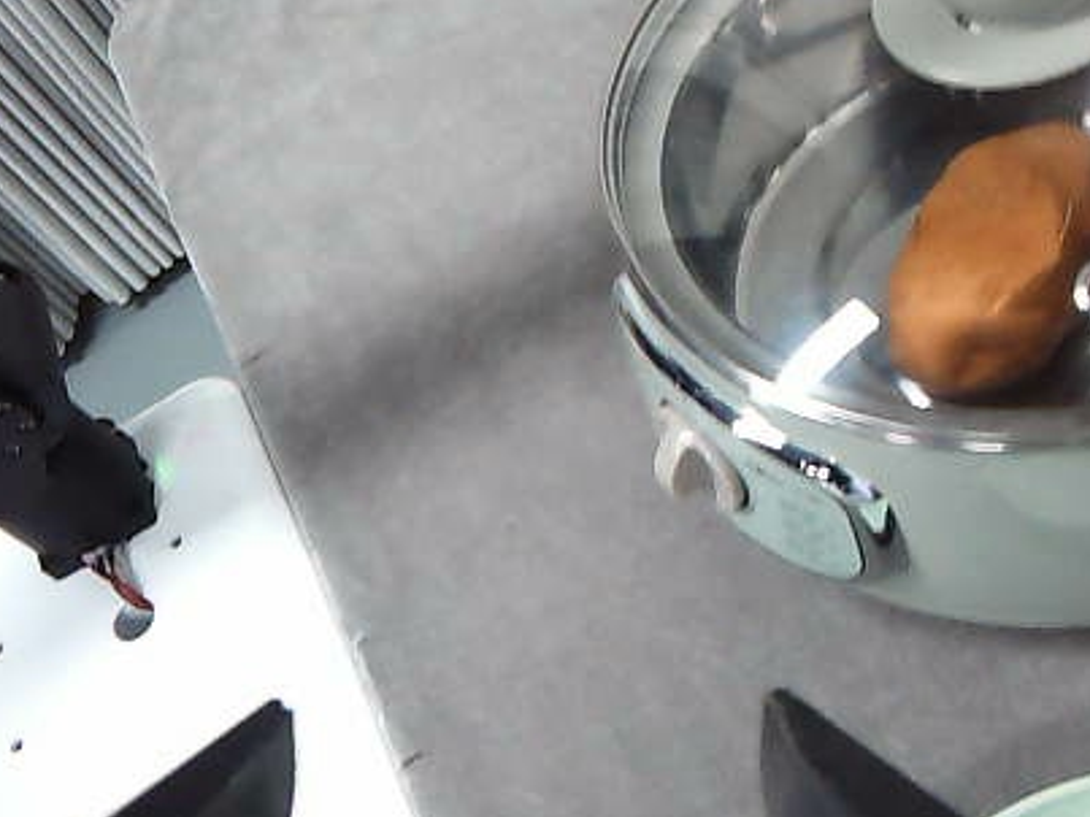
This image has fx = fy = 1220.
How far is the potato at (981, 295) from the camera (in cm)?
36.4
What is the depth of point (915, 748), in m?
0.395
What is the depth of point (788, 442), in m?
0.332
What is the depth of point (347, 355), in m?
0.561
